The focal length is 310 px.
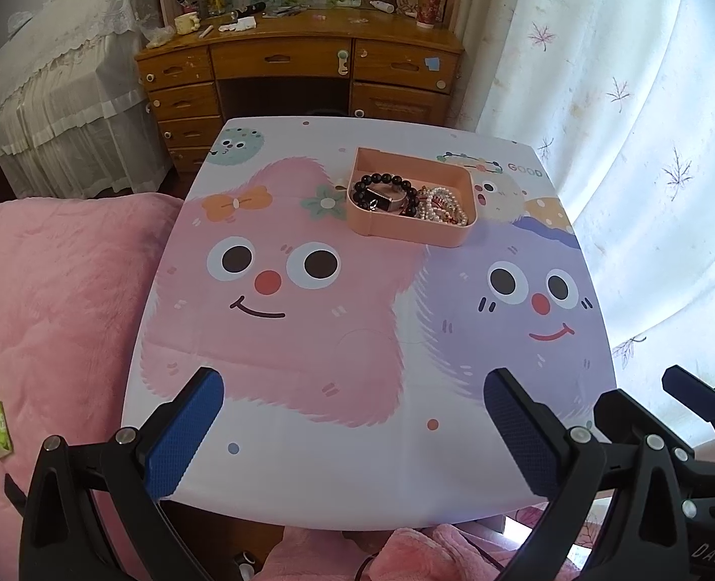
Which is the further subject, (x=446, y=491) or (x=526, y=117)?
(x=526, y=117)

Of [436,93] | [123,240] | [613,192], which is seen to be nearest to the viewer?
[613,192]

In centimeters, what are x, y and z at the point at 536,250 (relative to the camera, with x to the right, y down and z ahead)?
(28.4, -6.0, 42.8)

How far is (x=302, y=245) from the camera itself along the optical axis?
40.4cm

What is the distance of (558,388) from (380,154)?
0.42 m

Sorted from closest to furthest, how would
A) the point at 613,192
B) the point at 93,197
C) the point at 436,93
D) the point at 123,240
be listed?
the point at 613,192, the point at 123,240, the point at 436,93, the point at 93,197

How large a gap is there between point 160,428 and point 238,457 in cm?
26.6

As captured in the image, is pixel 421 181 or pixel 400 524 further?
pixel 421 181

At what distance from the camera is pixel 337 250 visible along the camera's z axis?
1.326 ft

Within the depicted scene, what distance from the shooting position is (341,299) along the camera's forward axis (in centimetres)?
37.1

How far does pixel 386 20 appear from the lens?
2.651 feet

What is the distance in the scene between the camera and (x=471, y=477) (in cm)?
28.2

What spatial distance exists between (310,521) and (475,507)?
17.9cm

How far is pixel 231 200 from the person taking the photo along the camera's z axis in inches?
17.12

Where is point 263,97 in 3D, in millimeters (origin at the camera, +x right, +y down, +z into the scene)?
(-421, -856, 1142)

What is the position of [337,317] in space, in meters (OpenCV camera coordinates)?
(-0.023, 0.031, 0.361)

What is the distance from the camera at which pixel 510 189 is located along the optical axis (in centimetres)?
48.9

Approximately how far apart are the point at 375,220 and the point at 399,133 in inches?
10.42

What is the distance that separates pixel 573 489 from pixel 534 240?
472 millimetres

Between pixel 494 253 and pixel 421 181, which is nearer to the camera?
pixel 494 253

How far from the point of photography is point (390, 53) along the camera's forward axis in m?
0.76

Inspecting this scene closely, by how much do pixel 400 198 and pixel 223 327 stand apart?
0.29 m

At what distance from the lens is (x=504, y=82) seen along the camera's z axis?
0.52m
